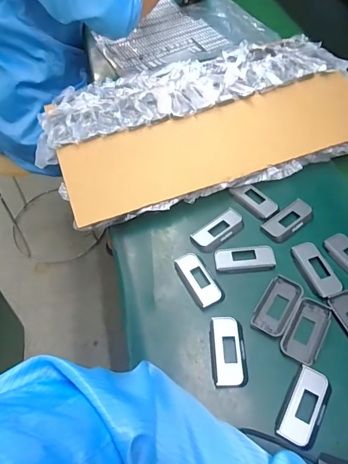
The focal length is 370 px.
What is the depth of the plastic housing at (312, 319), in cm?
42.0
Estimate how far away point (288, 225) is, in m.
0.498
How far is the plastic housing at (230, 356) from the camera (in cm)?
41.2
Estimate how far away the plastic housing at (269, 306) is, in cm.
44.0
